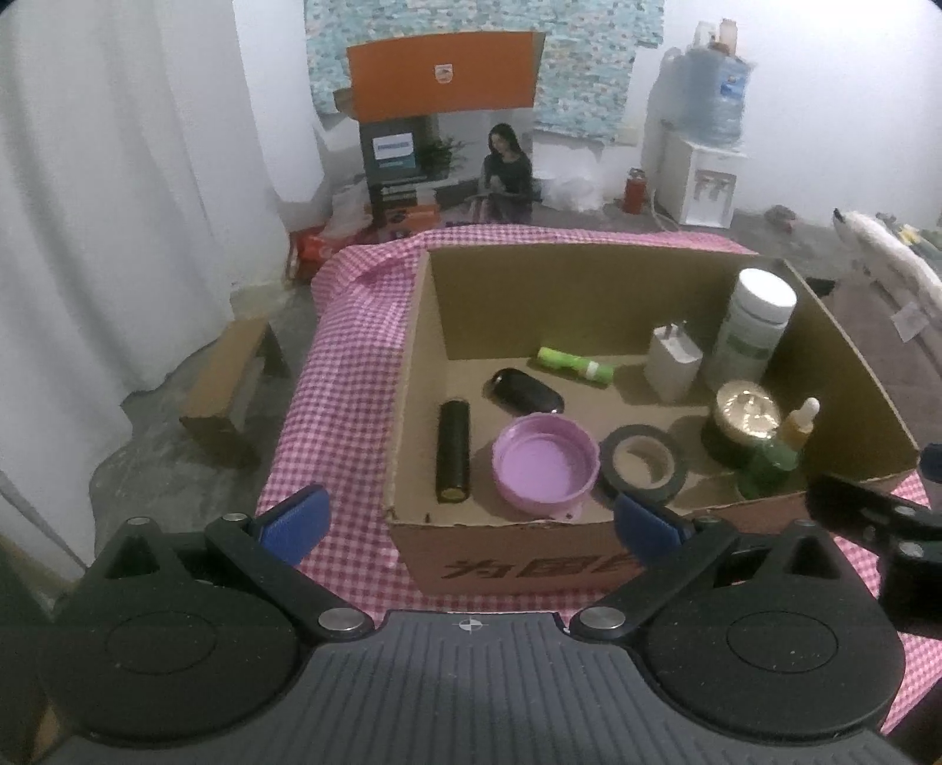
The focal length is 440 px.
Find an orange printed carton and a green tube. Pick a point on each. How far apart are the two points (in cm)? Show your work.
Orange printed carton: at (448, 130), depth ≈ 94.2 cm
Green tube: at (574, 365), depth ≈ 35.6 cm
Gap in the image plane ≈ 62.7 cm
Depth gap = 94.2 − 35.6 = 58.6 cm
Straight-line distance = √(gap in the image plane² + depth gap²) = √(62.7² + 58.6²) = 85.8 cm
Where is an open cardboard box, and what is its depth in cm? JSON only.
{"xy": [589, 565], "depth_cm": 20.3}
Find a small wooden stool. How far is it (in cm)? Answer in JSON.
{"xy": [230, 389], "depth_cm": 78.2}
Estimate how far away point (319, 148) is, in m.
1.458
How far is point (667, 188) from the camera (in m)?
1.539
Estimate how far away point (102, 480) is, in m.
0.841
